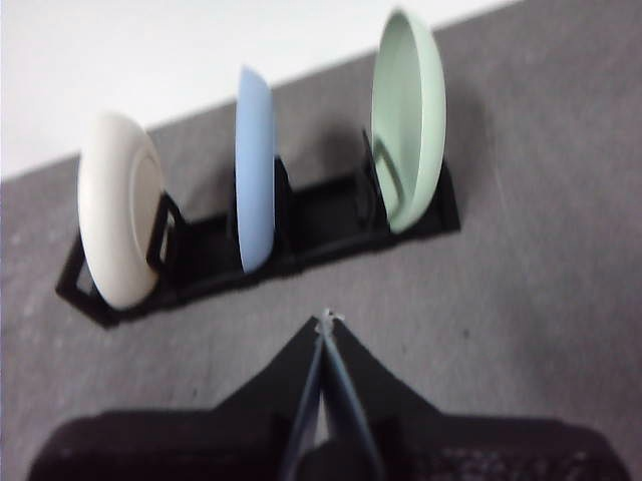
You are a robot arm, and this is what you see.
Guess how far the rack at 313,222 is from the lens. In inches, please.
20.1 inches
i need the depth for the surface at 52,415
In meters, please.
0.453 meters
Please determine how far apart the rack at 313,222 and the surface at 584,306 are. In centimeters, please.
27.6 centimeters
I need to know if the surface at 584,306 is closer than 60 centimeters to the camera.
Yes
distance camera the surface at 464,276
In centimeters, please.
41.2 centimeters
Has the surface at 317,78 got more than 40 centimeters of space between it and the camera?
Yes
